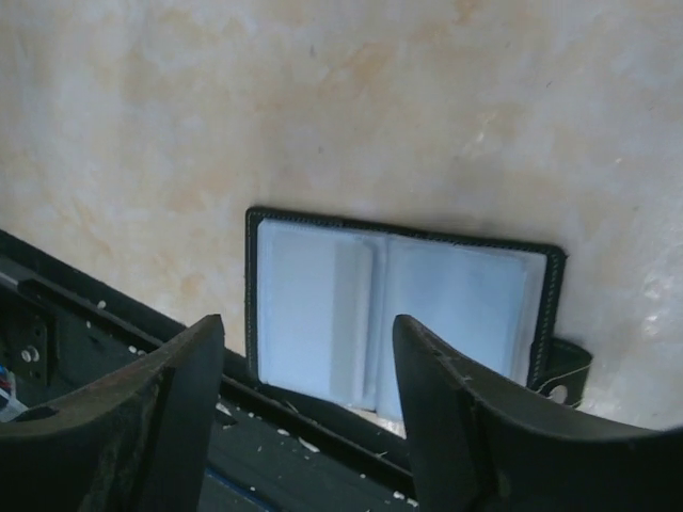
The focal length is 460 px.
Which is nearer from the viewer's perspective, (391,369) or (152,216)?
(391,369)

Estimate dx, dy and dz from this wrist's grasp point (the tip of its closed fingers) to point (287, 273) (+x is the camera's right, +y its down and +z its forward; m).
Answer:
(-0.018, -0.012, 0.094)

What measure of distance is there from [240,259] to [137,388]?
0.18 metres

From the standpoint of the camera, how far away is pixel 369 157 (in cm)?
22.0

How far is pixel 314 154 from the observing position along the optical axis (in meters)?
0.23

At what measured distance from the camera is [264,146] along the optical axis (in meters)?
0.24

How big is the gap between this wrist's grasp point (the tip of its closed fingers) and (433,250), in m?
0.08

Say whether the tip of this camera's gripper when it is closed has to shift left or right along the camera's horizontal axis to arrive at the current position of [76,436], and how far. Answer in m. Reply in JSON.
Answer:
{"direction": "left", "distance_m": 0.022}

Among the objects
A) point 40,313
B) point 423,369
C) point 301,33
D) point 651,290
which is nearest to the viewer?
point 423,369

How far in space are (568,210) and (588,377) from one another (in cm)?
7.4

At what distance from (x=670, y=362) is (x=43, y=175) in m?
0.38

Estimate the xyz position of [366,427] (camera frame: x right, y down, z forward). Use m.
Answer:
(0.014, 0.096, 0.260)

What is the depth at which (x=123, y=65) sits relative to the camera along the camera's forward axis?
265 millimetres

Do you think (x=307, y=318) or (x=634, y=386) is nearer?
(x=634, y=386)

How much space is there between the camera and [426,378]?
0.11 metres

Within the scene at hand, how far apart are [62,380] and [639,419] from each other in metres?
0.39

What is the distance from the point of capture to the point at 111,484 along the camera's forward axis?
0.06m

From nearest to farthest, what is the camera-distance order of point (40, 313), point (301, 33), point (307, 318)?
point (301, 33) < point (307, 318) < point (40, 313)

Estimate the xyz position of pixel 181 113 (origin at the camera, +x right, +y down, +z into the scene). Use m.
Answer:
(-0.090, -0.080, 0.257)

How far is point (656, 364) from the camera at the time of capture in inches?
7.60

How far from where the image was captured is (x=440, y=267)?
211 millimetres

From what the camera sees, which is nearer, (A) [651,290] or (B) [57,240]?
(A) [651,290]

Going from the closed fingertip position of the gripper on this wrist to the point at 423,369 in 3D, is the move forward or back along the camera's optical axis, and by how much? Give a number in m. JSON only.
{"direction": "back", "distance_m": 0.040}

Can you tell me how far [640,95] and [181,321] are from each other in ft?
0.87

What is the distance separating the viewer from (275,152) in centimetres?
23.9

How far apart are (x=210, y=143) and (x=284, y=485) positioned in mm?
216

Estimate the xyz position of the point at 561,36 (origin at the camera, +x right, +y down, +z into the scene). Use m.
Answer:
(0.084, -0.084, 0.179)
